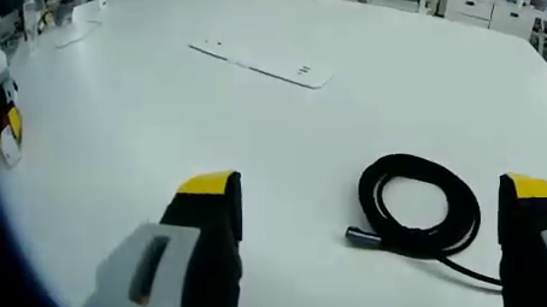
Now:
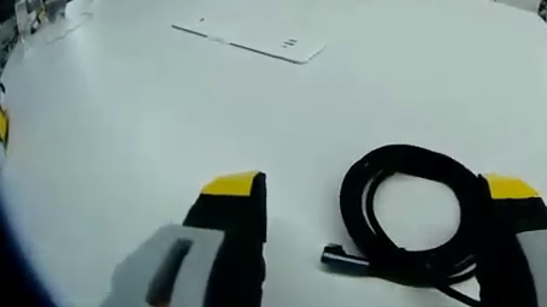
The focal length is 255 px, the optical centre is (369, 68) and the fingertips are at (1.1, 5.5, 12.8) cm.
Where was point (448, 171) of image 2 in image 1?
[440, 176]
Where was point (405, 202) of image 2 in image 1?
[406, 197]
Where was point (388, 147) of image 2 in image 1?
[393, 155]
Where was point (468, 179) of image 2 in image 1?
[455, 181]
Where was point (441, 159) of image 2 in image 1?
[435, 167]
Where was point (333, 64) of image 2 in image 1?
[342, 89]
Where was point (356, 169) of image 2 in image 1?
[368, 172]
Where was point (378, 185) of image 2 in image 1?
[385, 185]
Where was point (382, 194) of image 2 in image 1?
[388, 191]
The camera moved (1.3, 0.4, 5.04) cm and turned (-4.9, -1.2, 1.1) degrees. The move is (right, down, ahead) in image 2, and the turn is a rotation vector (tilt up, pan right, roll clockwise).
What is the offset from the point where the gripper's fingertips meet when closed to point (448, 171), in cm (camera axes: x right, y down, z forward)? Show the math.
Match in image 1: (440, 176)
Lens distortion: too large to triangulate
Depth by eye ≈ 15.4 cm
Right of the camera ≈ 5.3 cm
Down from the camera ≈ 6.9 cm
Offset = (right, down, depth) − fingertips = (5.3, 6.9, 15.4) − (1.1, 5.5, 12.8) = (4.2, 1.4, 2.6) cm
Would the fingertips close on that exact spot? no
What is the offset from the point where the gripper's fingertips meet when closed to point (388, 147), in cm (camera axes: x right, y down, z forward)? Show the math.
Match in image 1: (393, 155)
Lens distortion: too large to triangulate
Depth by eye ≈ 15.9 cm
Right of the camera ≈ 1.2 cm
Down from the camera ≈ 5.1 cm
Offset = (right, down, depth) − fingertips = (1.2, 5.1, 15.9) − (1.1, 5.5, 12.8) = (0.1, -0.4, 3.1) cm
Would the fingertips close on that exact spot? no
